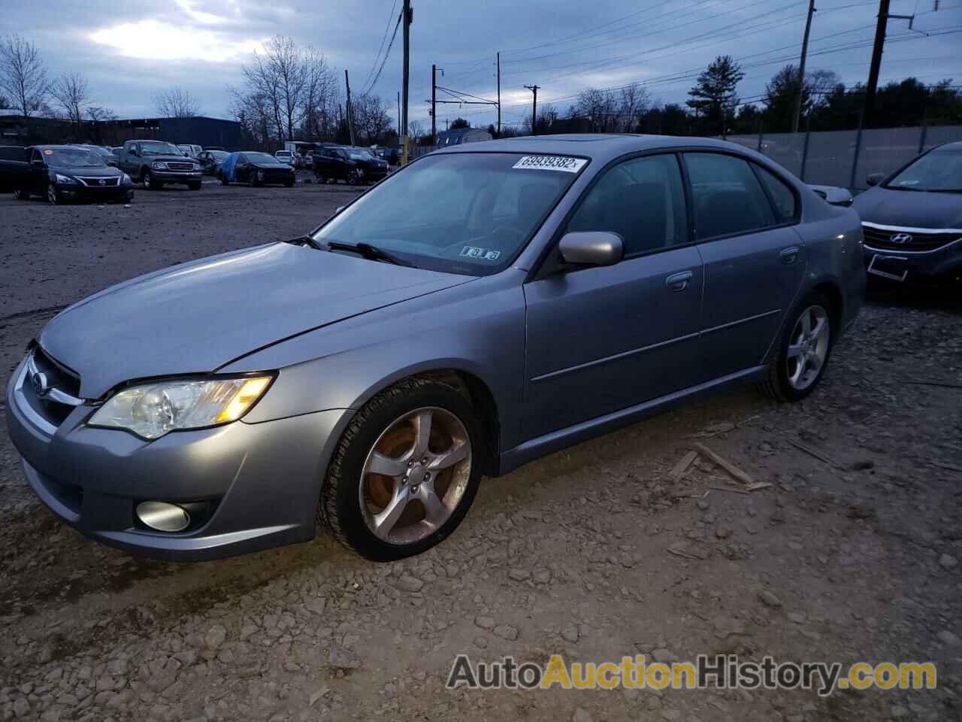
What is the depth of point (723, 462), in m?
3.744
